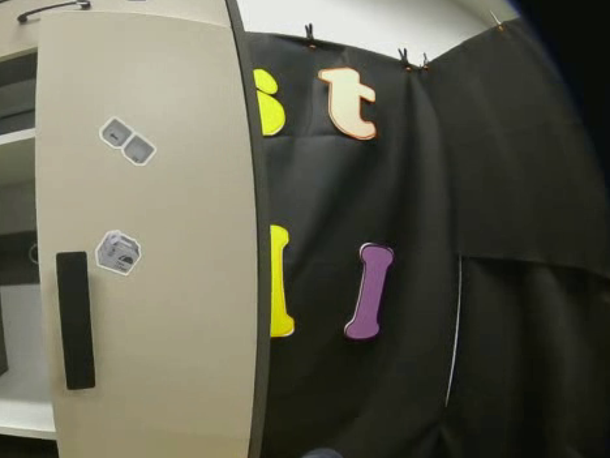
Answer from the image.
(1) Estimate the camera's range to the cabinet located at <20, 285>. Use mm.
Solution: Its depth is about 670 mm.
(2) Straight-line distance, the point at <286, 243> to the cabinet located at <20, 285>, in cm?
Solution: My estimate is 71.2 cm.
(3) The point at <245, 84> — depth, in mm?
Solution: Roughly 478 mm.
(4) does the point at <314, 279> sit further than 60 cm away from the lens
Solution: Yes.
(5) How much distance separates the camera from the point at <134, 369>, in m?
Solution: 0.360 m from the camera.
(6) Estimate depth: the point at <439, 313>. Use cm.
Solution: Depth: 125.8 cm.
